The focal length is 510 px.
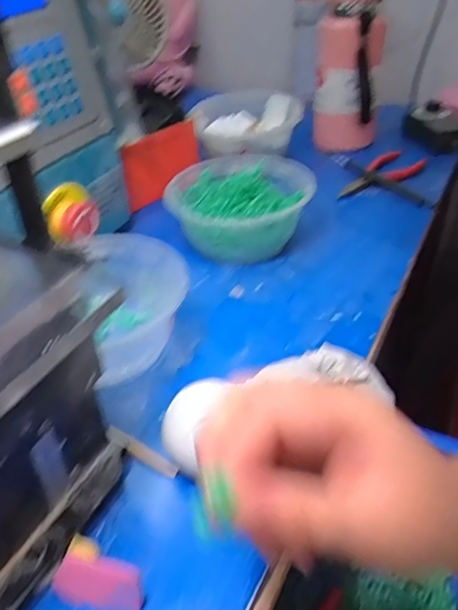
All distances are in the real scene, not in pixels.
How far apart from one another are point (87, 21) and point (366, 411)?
39.9cm

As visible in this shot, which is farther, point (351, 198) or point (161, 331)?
point (351, 198)

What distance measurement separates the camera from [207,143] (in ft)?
1.983

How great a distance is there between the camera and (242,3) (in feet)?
3.371

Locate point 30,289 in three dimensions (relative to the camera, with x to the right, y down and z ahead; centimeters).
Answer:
(-8.2, -0.6, 20.7)

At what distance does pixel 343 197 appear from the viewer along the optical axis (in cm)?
56.8

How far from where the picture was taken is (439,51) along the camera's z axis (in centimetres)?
85.2

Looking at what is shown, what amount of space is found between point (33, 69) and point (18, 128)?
0.246 metres

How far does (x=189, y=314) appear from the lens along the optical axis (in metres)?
0.425

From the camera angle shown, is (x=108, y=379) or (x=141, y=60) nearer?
(x=108, y=379)

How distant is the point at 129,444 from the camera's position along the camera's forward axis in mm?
321

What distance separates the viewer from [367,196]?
22.15 inches

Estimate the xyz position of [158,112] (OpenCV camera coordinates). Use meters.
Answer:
(-0.089, -0.243, 0.637)

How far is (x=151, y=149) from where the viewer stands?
0.551 meters

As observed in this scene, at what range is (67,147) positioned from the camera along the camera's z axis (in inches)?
16.72

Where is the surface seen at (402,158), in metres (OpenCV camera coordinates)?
(0.209, -0.176, 0.630)

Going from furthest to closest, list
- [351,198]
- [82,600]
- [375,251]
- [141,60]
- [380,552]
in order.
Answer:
[141,60]
[351,198]
[375,251]
[82,600]
[380,552]

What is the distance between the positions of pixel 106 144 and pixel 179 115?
124 millimetres

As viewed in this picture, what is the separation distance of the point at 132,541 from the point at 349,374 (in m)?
0.157

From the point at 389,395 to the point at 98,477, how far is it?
0.185 metres

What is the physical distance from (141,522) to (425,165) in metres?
0.515

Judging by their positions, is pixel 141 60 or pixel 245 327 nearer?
pixel 245 327

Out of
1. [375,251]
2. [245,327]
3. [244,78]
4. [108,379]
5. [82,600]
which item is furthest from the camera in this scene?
[244,78]
